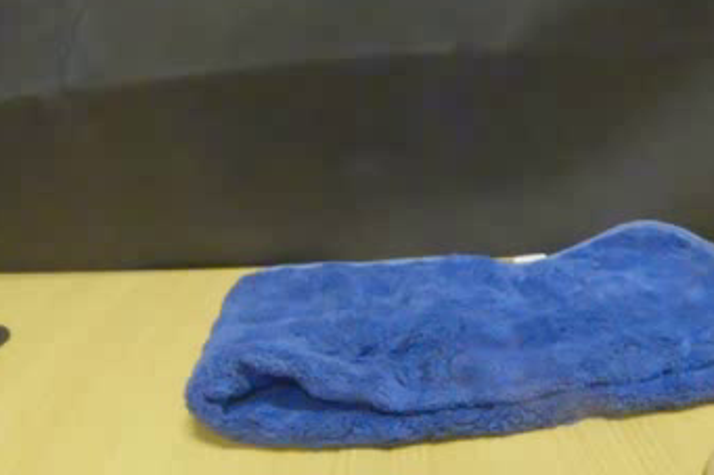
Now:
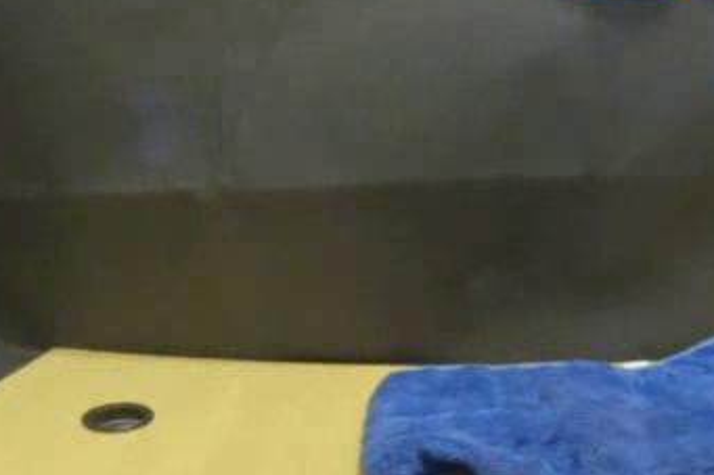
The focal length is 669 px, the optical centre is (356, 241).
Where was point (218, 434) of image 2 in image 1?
[69, 353]
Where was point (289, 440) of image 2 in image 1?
[137, 356]
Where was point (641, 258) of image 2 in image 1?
[532, 145]
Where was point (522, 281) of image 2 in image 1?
[398, 174]
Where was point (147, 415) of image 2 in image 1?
[4, 336]
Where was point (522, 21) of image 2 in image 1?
out of view
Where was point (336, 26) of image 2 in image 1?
out of view
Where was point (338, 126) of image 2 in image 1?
[185, 19]
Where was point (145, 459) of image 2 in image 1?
out of view
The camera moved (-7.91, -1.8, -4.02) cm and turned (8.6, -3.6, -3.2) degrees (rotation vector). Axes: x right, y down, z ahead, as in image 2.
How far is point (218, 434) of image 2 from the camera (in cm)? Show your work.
In image 1: (69, 353)
Lens distortion: too large to triangulate
Estimated depth ≈ 47.1 cm
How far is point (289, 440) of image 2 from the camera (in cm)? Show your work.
In image 1: (137, 356)
Lens distortion: too large to triangulate
Estimated depth ≈ 46.3 cm
